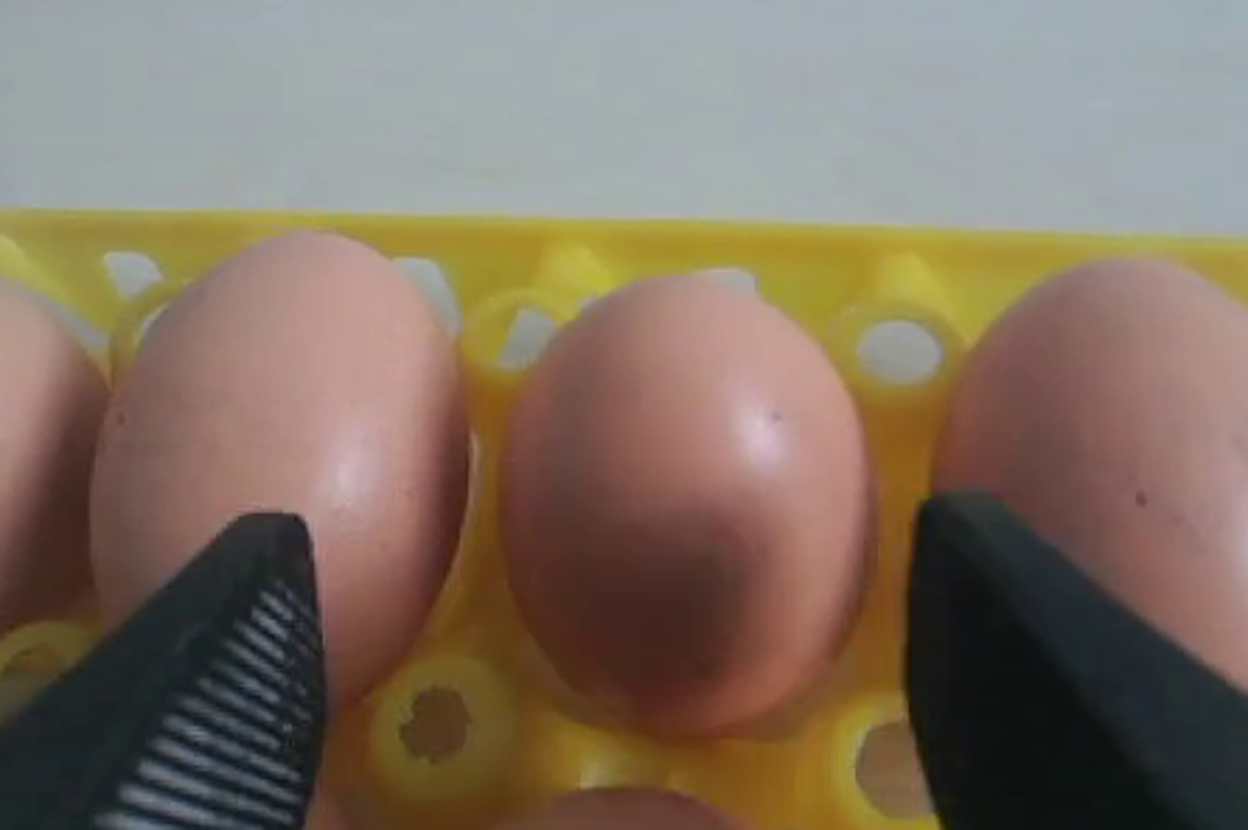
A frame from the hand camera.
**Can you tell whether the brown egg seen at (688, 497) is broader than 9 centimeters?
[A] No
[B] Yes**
[A] No

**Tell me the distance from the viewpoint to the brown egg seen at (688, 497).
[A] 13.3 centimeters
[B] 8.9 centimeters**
[A] 13.3 centimeters

